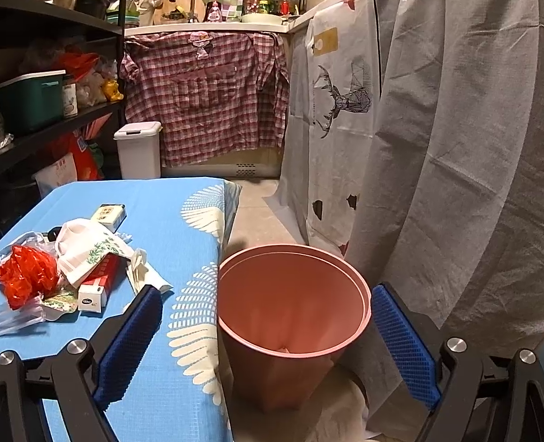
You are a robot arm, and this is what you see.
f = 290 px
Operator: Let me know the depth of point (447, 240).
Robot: 33.0 centimeters
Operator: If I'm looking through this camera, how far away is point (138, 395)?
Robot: 21.6 centimeters
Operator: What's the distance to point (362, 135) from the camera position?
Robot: 55.8 centimeters
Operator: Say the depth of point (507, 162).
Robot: 21.9 centimeters
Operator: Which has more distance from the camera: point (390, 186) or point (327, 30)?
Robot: point (327, 30)
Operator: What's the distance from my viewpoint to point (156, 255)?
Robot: 41.7 centimeters
